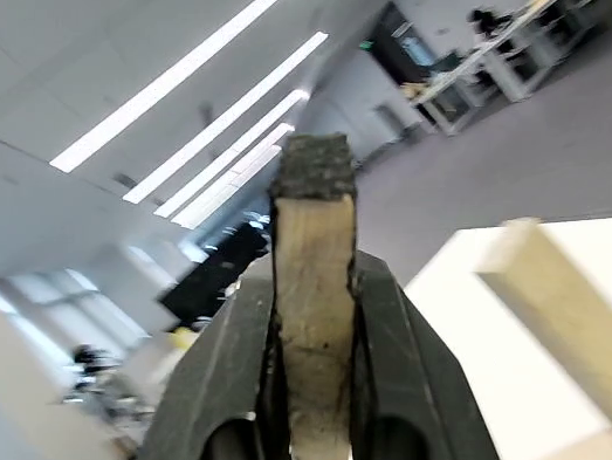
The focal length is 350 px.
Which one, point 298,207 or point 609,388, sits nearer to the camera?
point 298,207

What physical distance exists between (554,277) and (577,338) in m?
0.029

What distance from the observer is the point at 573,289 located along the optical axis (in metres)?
0.157

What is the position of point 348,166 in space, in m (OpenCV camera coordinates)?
(0.008, -0.011, 0.063)

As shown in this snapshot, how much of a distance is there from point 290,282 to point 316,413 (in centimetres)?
3.1

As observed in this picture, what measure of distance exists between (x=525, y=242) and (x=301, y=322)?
0.141 meters

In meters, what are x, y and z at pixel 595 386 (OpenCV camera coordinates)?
(0.138, 0.075, 0.162)

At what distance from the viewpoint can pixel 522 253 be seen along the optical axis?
0.518ft

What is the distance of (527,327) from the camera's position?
16.3 centimetres

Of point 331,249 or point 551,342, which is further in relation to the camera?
point 551,342

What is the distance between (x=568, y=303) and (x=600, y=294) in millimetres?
20

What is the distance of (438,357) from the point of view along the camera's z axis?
61 millimetres

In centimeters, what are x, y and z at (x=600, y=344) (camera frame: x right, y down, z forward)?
(13.6, 5.3, 15.6)

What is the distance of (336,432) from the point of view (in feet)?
0.248

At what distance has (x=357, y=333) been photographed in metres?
0.066

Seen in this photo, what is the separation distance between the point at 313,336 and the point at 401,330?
16 millimetres

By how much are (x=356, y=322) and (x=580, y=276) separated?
0.151 m

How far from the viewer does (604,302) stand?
6.29 inches

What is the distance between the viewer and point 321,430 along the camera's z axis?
7.5cm

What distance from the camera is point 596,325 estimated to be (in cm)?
15.7
